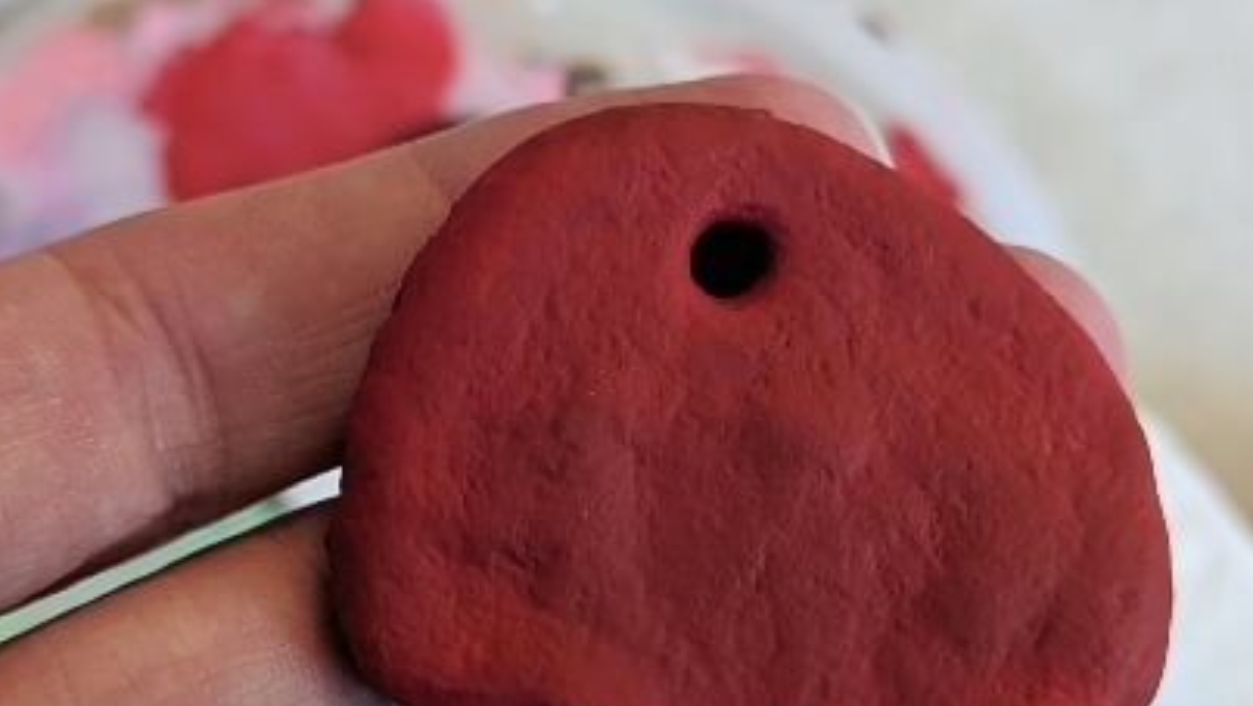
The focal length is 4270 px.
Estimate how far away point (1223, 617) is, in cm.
28.6
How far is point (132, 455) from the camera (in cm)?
25.3
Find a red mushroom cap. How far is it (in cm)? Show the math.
Location: (744, 458)
Opposite edges: (365, 371), (1167, 570)
Apparent size = √((1167 − 365)² + (570 − 371)²) = 826 px
Actual size ≈ 4.6 cm
Distance = focal length × actual size / apparent size = 4270 × 4.6 / 826 = 23.8 cm
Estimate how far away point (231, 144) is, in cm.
31.2
